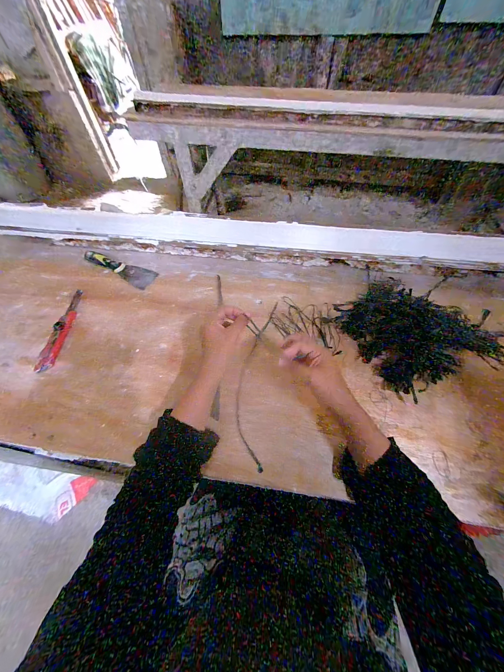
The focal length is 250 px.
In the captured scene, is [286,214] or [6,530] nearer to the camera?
[6,530]

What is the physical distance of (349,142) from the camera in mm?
1101

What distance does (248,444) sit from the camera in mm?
390

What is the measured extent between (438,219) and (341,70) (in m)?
1.12

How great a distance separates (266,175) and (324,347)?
196.3 cm

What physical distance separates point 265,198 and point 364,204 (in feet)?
2.53

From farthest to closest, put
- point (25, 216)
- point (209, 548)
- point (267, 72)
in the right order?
point (267, 72), point (25, 216), point (209, 548)

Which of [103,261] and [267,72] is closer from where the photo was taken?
[103,261]

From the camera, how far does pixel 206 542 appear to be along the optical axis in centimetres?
42.8

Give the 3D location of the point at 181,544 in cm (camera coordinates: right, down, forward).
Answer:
(-12.0, 35.6, 43.2)

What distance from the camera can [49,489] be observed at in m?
1.04

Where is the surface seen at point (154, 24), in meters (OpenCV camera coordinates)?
(-0.568, -1.819, 1.474)

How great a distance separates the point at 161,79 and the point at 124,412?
225.3cm

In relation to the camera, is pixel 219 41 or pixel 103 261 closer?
pixel 103 261

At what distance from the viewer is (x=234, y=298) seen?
551 mm

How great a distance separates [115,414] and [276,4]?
2286mm

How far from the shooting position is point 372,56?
1.50 m

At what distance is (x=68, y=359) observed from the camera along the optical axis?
1.515 ft

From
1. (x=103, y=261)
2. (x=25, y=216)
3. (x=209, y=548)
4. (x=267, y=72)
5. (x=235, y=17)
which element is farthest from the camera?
(x=267, y=72)

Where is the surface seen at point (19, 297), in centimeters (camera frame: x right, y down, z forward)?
(-51.4, -8.6, 55.9)

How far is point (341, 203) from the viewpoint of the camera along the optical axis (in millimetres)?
1957

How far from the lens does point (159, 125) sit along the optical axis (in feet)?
3.48

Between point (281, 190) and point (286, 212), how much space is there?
17.0 cm
